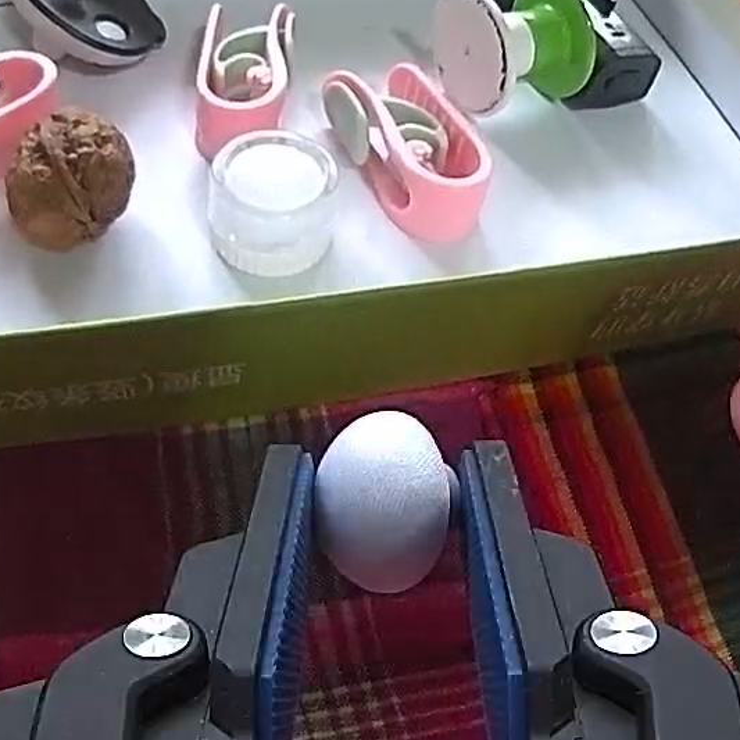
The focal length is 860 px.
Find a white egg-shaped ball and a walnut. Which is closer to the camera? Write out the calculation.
White egg-shaped ball: pixel (379, 483), depth ~ 11.0 cm
Walnut: pixel (71, 182), depth ~ 16.1 cm
Depths: 11.0 < 16.1
Answer: white egg-shaped ball
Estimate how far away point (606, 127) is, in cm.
23.1
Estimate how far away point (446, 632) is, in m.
0.139
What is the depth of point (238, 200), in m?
0.168
